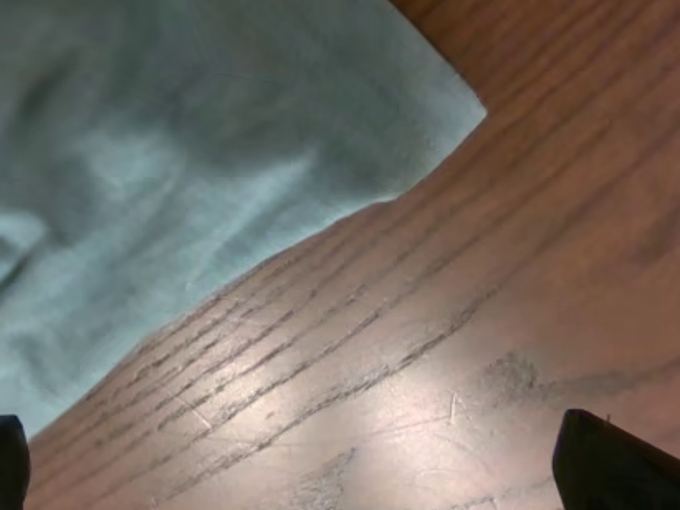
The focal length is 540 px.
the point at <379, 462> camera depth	7 inches
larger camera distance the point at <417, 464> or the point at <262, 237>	the point at <417, 464>
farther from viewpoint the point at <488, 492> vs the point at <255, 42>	the point at <488, 492>
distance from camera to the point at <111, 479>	6 inches
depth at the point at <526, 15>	5 inches
